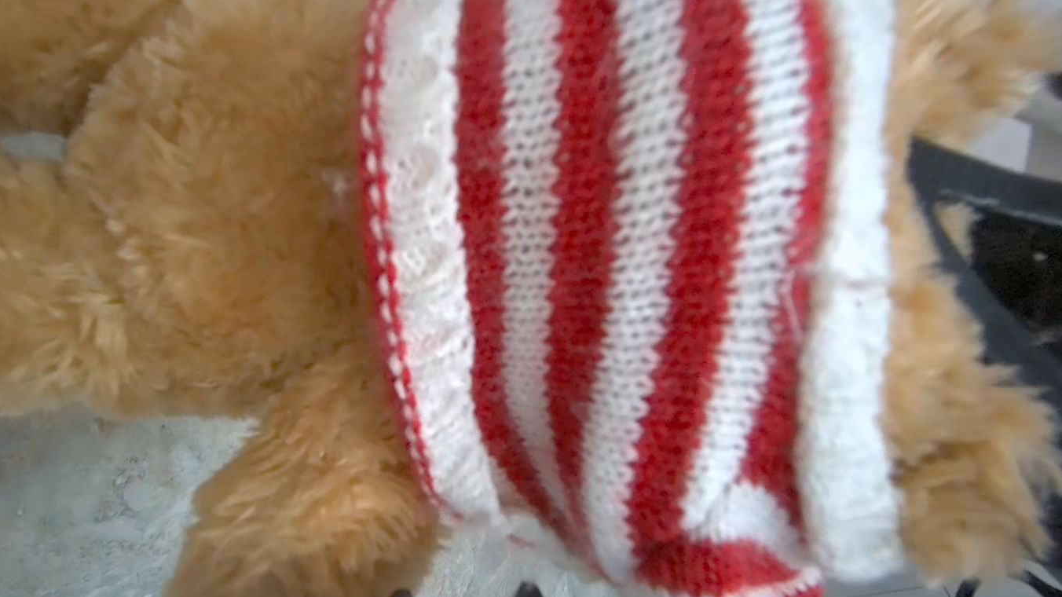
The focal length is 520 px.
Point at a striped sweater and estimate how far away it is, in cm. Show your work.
Position in the image: (627, 76)
Endpoints: (374, 288), (888, 281)
Size in the image = sqrt((888 - 374)**2 + (288 - 281)**2) = 514 px
Real size ~ 6.7 cm
Depth = focal length * real size / size in the image = 520 * 6.7 / 514 = 6.8 cm
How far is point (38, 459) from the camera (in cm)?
20.0
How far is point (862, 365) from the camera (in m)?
0.07
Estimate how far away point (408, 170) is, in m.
0.07
